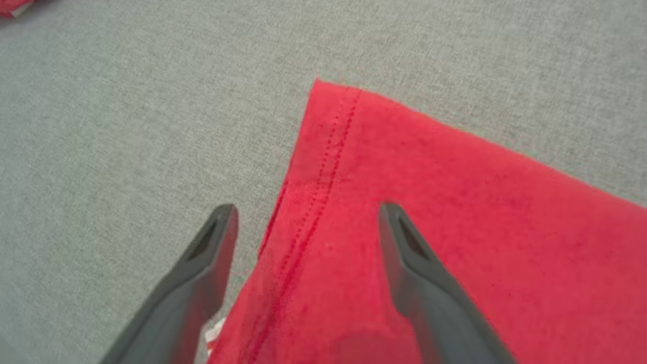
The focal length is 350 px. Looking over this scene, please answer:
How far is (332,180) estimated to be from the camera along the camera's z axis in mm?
143

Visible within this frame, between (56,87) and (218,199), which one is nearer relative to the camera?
(218,199)

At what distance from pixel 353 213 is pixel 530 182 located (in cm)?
6.5

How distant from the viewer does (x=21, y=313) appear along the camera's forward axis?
20.5 centimetres

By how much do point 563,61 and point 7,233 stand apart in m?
0.347

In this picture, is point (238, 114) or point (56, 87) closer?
point (238, 114)

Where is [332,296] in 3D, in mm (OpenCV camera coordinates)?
(3, 44, 137)

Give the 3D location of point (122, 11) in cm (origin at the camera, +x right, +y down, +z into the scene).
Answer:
(-15.3, -13.1, 25.5)

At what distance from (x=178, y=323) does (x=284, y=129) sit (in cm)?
13.9

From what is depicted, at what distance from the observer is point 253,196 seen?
7.24 inches

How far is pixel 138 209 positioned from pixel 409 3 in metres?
0.198

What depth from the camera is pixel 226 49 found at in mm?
221

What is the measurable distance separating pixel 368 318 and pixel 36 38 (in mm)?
336

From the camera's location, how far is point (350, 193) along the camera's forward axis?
14.2 centimetres

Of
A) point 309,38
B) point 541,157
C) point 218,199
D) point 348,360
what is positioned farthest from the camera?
point 309,38

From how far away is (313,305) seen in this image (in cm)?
13.7

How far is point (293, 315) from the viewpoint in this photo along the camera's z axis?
13.7 cm

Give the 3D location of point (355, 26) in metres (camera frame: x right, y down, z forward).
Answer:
(0.019, -0.091, 0.209)

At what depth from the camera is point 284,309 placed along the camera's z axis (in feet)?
0.451

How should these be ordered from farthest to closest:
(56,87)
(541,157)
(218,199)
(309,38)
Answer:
(56,87), (309,38), (218,199), (541,157)

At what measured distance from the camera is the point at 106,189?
0.206 m

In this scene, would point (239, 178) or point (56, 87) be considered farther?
point (56, 87)

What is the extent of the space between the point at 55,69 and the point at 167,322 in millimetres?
278
